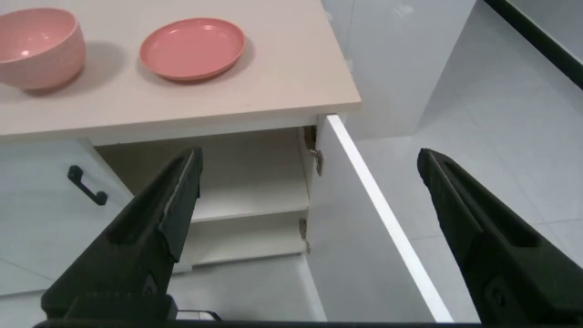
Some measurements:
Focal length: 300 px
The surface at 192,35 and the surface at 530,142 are 160.6 cm apart.
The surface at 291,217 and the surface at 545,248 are 94.2 cm apart.
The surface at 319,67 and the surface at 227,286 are 81.1 cm apart.
